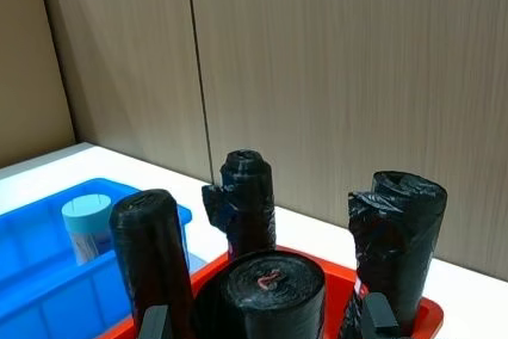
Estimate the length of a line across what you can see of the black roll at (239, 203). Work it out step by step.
Physical span ≈ 5.2 cm
Edge pixels: (207, 212), (272, 195)
Span in the image = √((272 − 207)² + (212 − 195)²) = 67 px
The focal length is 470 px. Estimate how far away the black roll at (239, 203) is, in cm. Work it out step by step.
Depth = focal length × physical span / span in the image = 470 × 5.2 / 67 = 36.5 cm
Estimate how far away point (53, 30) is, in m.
0.91
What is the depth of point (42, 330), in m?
0.38
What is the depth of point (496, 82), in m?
0.40
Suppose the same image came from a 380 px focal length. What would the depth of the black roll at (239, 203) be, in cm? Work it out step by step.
Depth = focal length × physical span / span in the image = 380 × 5.2 / 67 = 29.5 cm
